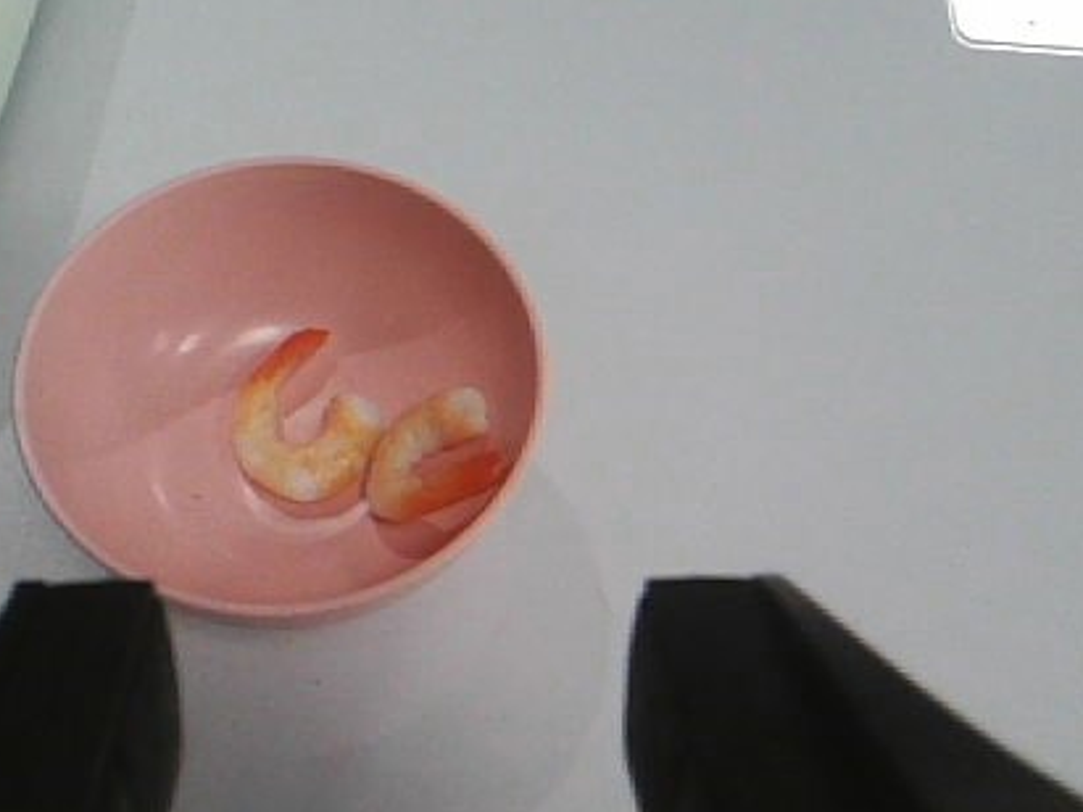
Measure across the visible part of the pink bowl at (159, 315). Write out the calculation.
Real span ~ 13.2 cm
Opposite edges: (57, 274), (503, 497)
Span in pixels = sqrt((503 - 57)**2 + (497 - 274)**2) = 499 px
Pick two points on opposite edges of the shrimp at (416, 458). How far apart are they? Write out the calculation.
Real span ~ 3.7 cm
Opposite edges: (366, 479), (486, 431)
Span in pixels = sqrt((486 - 366)**2 + (479 - 431)**2) = 129 px
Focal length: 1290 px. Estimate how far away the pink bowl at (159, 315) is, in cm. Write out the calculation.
Distance from the camera = focal length * real span / span in pixels = 1290 * 13.2 / 499 = 34.1 cm
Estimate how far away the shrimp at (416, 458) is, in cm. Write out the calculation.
Distance from the camera = focal length * real span / span in pixels = 1290 * 3.7 / 129 = 37.0 cm
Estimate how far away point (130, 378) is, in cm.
36.6
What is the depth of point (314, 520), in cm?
36.3
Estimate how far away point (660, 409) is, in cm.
39.2
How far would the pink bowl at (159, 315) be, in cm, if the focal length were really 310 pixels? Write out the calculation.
Distance from the camera = focal length * real span / span in pixels = 310 * 13.2 / 499 = 8.2 cm
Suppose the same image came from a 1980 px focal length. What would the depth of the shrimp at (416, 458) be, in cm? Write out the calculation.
Distance from the camera = focal length * real span / span in pixels = 1980 * 3.7 / 129 = 56.8 cm
